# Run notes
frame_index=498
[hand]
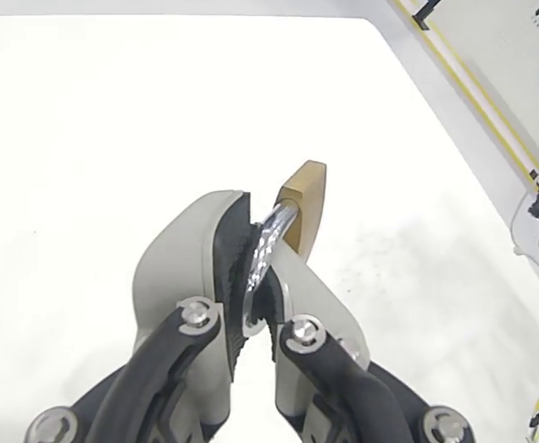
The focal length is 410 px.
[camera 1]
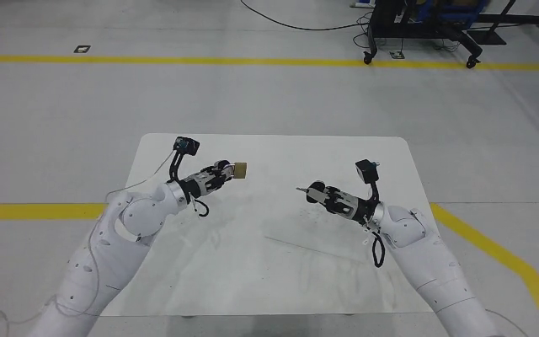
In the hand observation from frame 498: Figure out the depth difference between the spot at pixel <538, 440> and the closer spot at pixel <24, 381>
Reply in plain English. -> The offset in depth of the spot at pixel <538, 440> relative to the spot at pixel <24, 381> is 1389 mm.
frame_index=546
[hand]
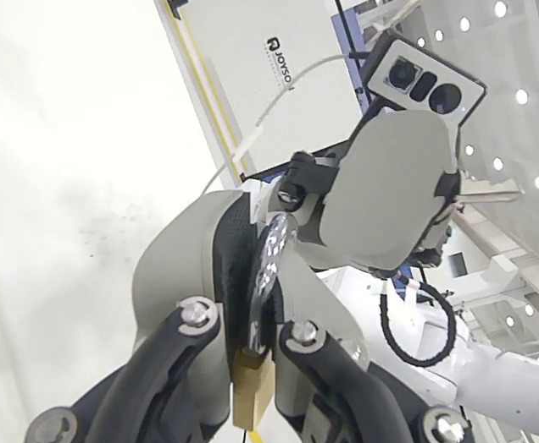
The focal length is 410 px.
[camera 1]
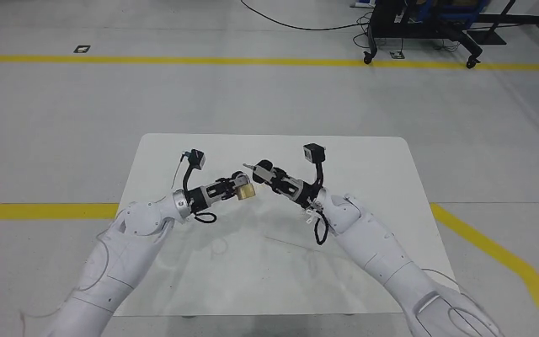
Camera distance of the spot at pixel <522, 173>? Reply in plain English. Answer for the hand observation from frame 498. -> Looking through the camera, the spot at pixel <522, 173> is about 2715 mm away.
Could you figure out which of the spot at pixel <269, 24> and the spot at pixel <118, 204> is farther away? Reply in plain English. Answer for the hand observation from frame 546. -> Looking at the spot at pixel <269, 24> and the spot at pixel <118, 204>, the one further back is the spot at pixel <269, 24>.
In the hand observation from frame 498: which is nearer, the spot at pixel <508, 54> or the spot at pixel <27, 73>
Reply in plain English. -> The spot at pixel <508, 54> and the spot at pixel <27, 73> differ in depth, and the closer of them is the spot at pixel <27, 73>.
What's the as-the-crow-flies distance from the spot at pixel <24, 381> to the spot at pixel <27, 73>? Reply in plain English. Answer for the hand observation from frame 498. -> The actual distance between the spot at pixel <24, 381> and the spot at pixel <27, 73> is close to 220 mm.
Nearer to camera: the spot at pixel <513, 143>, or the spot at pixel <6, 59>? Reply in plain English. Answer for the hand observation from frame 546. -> Measured from the camera, the closer of the spot at pixel <513, 143> and the spot at pixel <6, 59> is the spot at pixel <6, 59>.
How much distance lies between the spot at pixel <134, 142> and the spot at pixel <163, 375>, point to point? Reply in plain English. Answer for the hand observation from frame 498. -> In the real scene, the spot at pixel <134, 142> and the spot at pixel <163, 375> are separated by 277 mm, point to point.
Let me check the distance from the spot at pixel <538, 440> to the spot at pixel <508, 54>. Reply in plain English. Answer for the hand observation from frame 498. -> A string stretched from the spot at pixel <538, 440> to the spot at pixel <508, 54> would measure 2312 mm.
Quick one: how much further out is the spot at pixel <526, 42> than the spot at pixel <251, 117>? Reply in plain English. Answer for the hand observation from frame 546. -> The distance from the camera to the spot at pixel <526, 42> exceeds that to the spot at pixel <251, 117> by 1891 mm.
